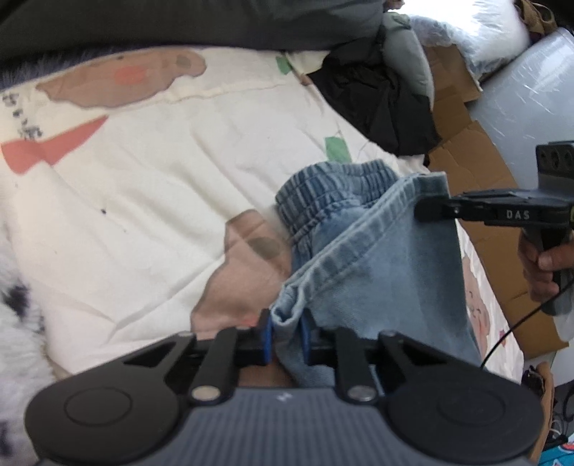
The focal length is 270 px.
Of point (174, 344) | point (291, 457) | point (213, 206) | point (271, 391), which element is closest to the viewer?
point (291, 457)

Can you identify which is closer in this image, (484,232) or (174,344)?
(174,344)

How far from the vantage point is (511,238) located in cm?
54.4

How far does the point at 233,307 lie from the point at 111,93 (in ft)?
0.696

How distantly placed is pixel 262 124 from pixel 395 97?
11.89 inches

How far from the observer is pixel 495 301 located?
0.539 m

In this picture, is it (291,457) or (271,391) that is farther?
(271,391)

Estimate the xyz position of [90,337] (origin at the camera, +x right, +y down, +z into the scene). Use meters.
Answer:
(-0.102, 0.046, 0.106)

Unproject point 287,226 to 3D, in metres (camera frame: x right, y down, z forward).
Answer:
(0.000, -0.018, 0.212)

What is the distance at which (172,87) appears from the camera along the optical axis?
210mm

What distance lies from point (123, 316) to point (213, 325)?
0.179ft

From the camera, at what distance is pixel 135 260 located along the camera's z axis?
0.139 metres

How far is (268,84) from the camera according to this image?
0.981 ft

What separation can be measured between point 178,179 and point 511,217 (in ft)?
0.819

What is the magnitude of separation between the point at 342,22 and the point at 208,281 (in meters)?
0.457

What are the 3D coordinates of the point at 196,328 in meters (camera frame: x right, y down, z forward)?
(-0.053, 0.047, 0.145)

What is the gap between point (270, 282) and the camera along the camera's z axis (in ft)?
0.615

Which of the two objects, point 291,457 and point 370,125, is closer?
point 291,457

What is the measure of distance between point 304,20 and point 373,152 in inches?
9.54

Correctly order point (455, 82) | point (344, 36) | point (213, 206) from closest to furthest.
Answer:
point (213, 206)
point (344, 36)
point (455, 82)

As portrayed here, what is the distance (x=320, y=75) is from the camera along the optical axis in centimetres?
37.0

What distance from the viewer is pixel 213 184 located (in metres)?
0.193

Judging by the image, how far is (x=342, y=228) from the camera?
0.172 meters
